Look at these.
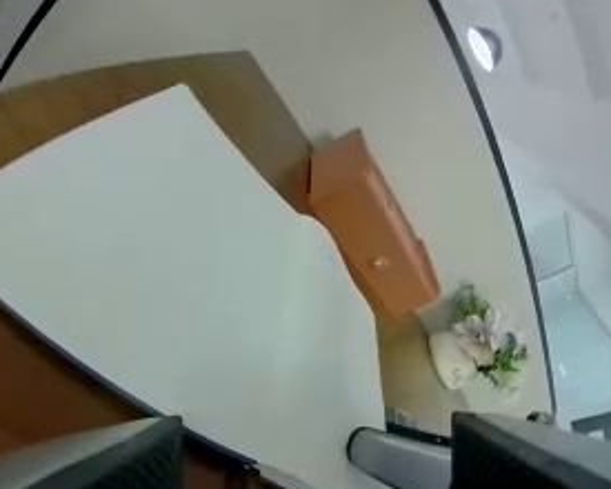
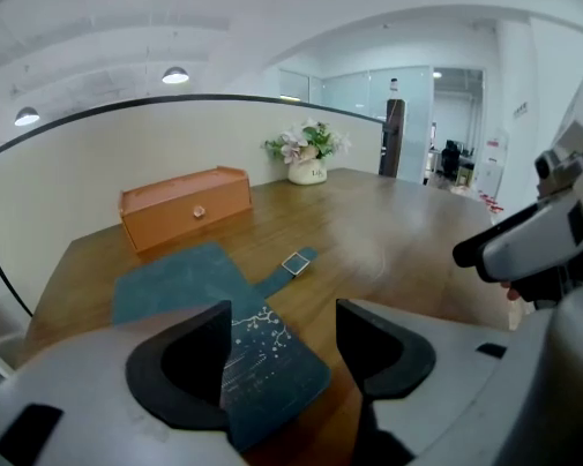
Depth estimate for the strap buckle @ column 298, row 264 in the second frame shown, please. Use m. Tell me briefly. Roughly 0.197m from the viewpoint.
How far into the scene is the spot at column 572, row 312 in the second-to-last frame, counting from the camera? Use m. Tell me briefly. Estimated at 3.446m.
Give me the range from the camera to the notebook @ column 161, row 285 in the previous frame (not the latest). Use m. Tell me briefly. Approximately 0.131m.
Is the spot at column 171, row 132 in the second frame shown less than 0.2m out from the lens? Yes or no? No
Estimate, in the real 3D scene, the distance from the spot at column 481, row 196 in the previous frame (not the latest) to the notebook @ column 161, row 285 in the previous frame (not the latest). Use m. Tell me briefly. About 0.551m.
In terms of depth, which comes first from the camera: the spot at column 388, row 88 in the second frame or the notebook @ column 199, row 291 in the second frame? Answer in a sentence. The nearer one is the notebook @ column 199, row 291 in the second frame.
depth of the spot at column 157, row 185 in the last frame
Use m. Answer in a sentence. It's 0.302m away.
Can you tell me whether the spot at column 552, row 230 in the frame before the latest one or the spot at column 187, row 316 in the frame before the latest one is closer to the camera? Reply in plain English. Closer: the spot at column 187, row 316 in the frame before the latest one
